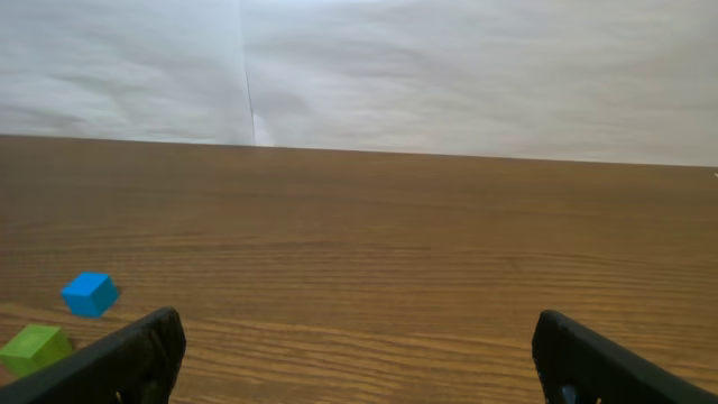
If a printed copy of the photo were rotated by 180 degrees once, where would the small blue cube near (91, 293) be, left or right? Answer in JSON.
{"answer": "right"}

Which direction, right or left, do you sweep the green cube near (38, 347) to get it farther from the gripper, as the camera sees it? Answer in JSON.
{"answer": "left"}

With x increasing rightward, is the step dx from the image centre to the small blue cube near (91, 293) positive? Answer in JSON.
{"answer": "no"}

